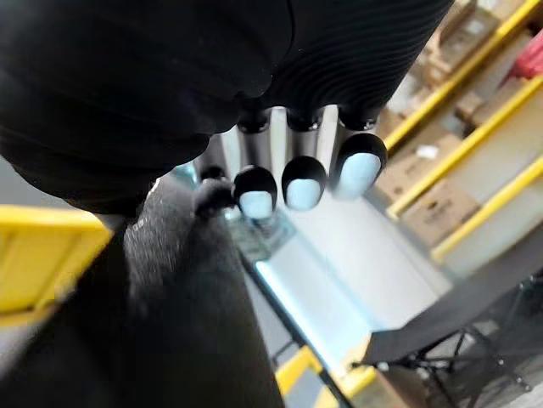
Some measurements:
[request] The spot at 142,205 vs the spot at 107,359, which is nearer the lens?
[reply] The spot at 107,359.
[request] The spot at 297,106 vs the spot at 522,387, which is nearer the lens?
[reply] The spot at 297,106.
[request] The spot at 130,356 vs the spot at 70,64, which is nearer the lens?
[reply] The spot at 70,64.
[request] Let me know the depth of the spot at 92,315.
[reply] About 71 millimetres.
